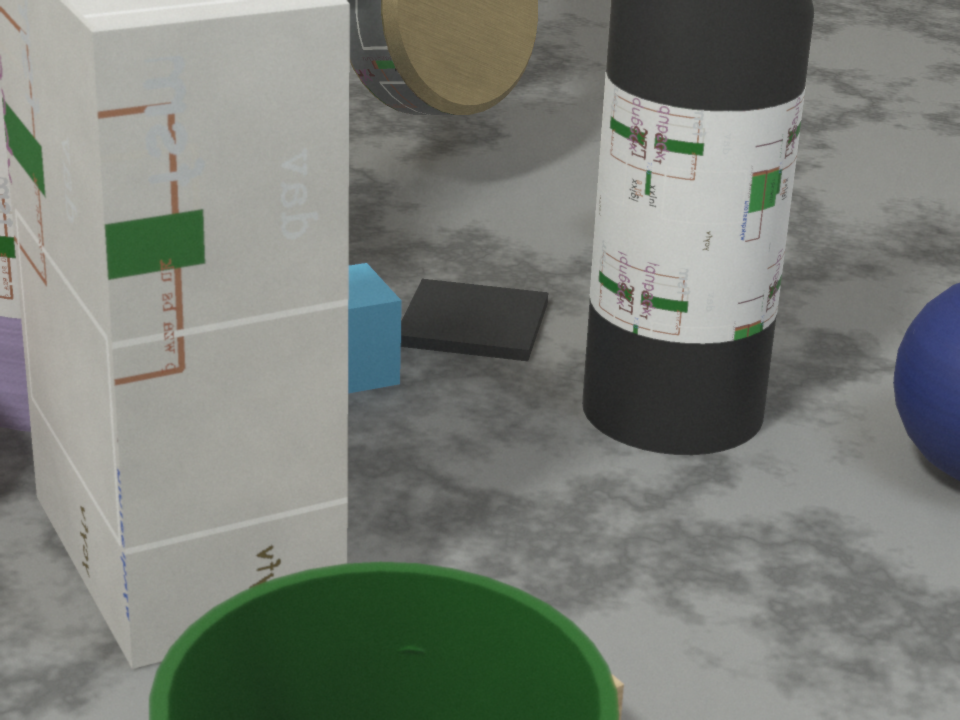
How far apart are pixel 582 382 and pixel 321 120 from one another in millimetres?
216

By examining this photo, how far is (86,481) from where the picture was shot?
482 millimetres

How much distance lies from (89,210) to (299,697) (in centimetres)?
14.2

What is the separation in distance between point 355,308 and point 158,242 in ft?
0.577

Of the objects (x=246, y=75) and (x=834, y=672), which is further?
(x=834, y=672)

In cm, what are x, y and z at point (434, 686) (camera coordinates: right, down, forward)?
(-0.8, 6.1, 34.3)

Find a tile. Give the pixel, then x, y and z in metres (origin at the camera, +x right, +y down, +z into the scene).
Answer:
[473, 319], at (-0.002, -0.014, 0.653)

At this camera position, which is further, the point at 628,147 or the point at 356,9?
the point at 356,9

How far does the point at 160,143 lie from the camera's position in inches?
16.31

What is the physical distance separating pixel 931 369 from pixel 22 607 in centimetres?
27.0

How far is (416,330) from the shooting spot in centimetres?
64.4

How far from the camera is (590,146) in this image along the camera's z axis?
82.1 centimetres

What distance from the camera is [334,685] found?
13.47 inches

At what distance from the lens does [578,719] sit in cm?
31.9

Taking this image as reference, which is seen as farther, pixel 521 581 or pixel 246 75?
pixel 521 581

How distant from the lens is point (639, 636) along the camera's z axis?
1.629 ft

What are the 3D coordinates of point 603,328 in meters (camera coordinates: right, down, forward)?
(0.039, -0.010, 0.580)

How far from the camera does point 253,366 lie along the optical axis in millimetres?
452
